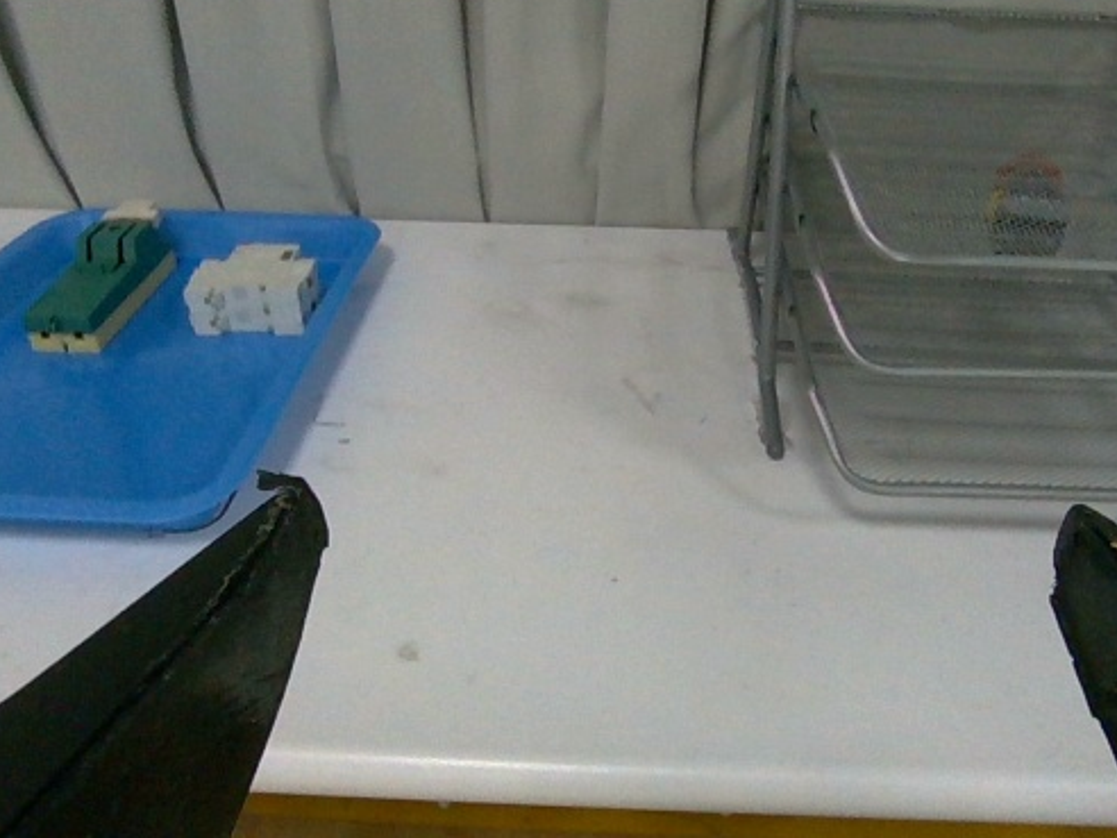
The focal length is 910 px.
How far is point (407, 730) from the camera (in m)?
0.358
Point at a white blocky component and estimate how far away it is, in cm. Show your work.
Pixel: (262, 287)
Edge pixels: (184, 291), (318, 288)
Size in the image = √((318 - 184)² + (291 - 288)²) = 134 px
Real size ≈ 8.4 cm
Distance = focal length · real size / size in the image = 910 · 8.4 / 134 = 57.0 cm
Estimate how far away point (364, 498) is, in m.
0.472
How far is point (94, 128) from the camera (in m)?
0.702
